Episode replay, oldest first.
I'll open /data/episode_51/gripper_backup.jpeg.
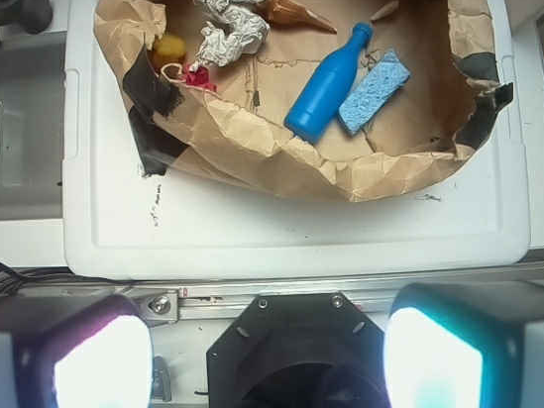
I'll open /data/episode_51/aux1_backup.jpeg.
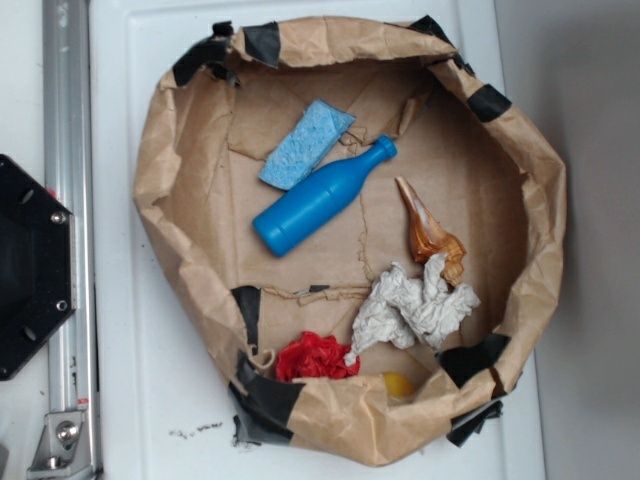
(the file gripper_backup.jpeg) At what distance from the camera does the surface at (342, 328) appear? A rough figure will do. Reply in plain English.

Close to 27 centimetres.

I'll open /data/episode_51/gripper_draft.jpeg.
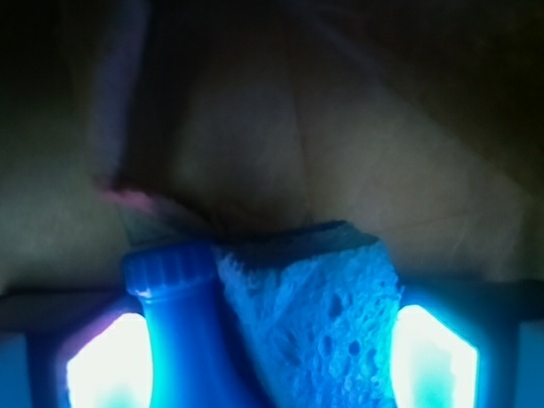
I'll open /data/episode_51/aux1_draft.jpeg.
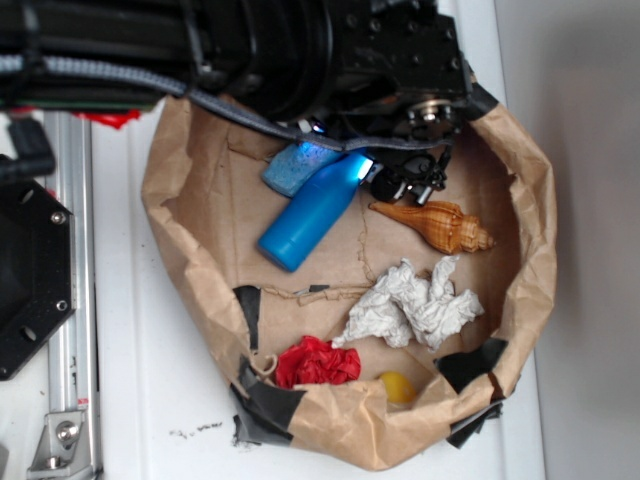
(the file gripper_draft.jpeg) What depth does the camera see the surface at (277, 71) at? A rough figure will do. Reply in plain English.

I'd estimate 6 centimetres.

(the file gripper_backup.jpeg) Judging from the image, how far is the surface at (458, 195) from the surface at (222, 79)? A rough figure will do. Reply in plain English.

23 centimetres or so.

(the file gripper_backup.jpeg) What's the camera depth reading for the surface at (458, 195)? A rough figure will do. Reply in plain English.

29 centimetres.

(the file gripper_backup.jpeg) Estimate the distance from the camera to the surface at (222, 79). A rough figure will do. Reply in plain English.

About 28 centimetres.

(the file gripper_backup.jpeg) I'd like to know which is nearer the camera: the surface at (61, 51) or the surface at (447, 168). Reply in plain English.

The surface at (447, 168) is closest.

